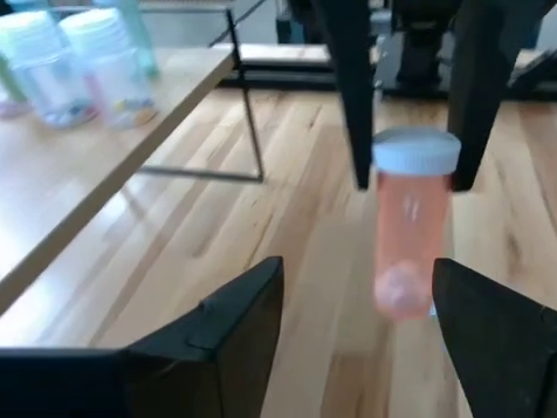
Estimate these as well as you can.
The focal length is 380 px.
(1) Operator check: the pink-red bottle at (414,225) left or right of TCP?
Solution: Right.
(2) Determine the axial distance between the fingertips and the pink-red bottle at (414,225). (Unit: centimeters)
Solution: About 1.7 centimeters.
